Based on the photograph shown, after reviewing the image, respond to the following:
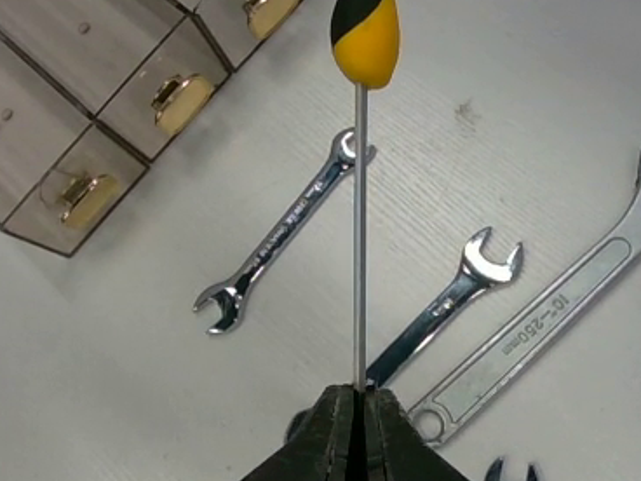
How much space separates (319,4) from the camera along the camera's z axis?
1.477 ft

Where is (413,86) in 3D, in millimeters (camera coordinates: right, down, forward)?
(56, -92, 419)

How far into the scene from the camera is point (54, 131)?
46.7 centimetres

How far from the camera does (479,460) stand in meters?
0.350

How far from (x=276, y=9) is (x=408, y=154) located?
116mm

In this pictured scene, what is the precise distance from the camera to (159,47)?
386 mm

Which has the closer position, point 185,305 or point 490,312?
point 490,312

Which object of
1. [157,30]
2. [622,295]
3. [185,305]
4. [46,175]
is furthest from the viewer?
[157,30]

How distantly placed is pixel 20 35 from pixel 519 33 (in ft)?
1.104

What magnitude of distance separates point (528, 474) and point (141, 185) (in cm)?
28.8

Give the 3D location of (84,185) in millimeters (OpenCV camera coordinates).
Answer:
(-135, -31, 406)

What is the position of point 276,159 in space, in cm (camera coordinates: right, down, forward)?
(-2.6, -4.8, 42.7)

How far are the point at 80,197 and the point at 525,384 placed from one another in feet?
0.882

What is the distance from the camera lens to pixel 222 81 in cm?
44.5

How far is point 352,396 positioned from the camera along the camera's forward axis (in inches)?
5.22

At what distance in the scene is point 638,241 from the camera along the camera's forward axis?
356 millimetres

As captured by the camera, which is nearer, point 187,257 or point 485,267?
point 485,267

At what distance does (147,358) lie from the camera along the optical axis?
0.410m

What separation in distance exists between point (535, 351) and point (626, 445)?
0.066 meters

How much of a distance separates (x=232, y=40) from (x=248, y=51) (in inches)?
0.75

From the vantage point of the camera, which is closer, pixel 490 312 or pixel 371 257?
pixel 490 312

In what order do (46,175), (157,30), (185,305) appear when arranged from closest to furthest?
(46,175) → (185,305) → (157,30)

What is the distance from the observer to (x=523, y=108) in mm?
399
